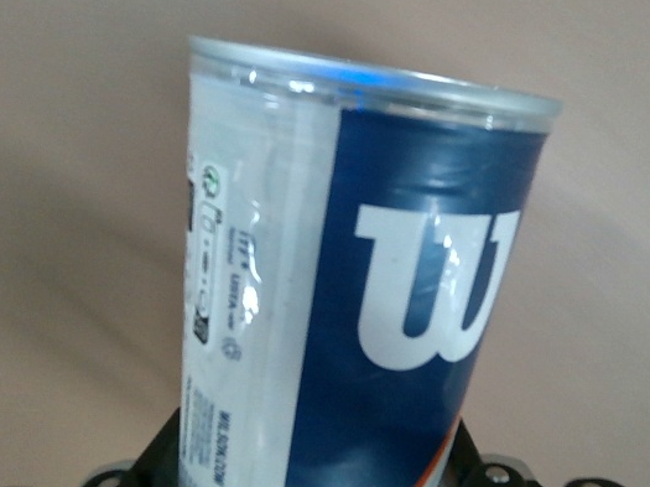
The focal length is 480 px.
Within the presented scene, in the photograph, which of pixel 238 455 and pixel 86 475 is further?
pixel 86 475

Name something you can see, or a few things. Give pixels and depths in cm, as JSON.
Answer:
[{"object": "tennis can", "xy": [358, 305], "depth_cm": 8.6}]

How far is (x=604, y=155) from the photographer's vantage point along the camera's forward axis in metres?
0.202

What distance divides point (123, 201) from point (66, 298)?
7.1 cm

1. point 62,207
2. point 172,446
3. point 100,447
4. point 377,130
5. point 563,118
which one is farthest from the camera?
point 100,447

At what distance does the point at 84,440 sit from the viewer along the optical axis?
0.301 metres

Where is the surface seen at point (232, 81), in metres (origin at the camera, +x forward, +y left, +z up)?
(0.081, 0.015, 0.027)

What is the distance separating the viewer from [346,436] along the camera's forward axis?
95mm

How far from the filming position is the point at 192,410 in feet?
0.343

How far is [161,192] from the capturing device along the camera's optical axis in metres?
0.248

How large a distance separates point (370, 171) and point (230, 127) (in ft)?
0.082

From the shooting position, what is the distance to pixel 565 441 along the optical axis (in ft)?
0.786

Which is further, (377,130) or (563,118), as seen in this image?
(563,118)

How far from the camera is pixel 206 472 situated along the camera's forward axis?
105 millimetres

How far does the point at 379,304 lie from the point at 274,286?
0.063ft

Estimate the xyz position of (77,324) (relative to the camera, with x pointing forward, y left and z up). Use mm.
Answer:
(279, 141, -46)

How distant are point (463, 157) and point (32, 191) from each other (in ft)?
0.841

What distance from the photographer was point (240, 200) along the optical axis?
8.4cm
